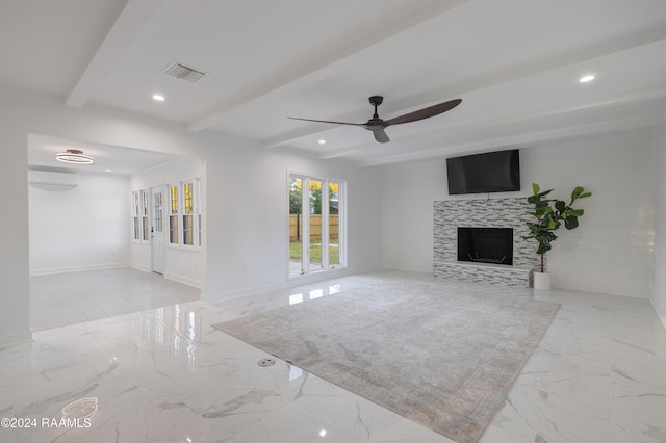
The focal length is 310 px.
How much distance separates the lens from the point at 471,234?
7203mm

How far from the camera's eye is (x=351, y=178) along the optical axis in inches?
300

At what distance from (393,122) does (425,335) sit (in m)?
2.43

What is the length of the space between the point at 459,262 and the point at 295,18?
20.2 ft

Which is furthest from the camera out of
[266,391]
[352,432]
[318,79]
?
[318,79]

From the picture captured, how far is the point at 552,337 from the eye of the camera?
3500 millimetres

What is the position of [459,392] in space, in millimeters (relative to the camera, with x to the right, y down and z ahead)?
(980, 1326, 2420)

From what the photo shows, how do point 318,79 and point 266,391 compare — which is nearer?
point 266,391

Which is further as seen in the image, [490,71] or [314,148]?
[314,148]

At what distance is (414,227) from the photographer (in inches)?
310

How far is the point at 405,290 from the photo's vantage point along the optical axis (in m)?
5.76

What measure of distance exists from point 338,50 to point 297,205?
14.1 feet

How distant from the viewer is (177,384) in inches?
100

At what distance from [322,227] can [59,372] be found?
5.00 meters

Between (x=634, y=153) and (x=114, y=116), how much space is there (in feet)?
25.9

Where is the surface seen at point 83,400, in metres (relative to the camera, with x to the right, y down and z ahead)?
(-1.84, 1.32, 2.30)

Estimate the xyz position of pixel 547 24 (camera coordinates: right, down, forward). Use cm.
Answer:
(160, -147, 233)

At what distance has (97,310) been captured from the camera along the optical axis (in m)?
4.59

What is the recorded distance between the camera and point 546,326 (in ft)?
12.6

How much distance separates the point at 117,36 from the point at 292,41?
4.14 ft

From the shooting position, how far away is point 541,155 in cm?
604

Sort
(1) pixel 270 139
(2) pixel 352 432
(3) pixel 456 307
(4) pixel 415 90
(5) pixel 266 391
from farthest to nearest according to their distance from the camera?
(1) pixel 270 139
(3) pixel 456 307
(4) pixel 415 90
(5) pixel 266 391
(2) pixel 352 432

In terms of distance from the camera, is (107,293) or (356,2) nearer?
(356,2)
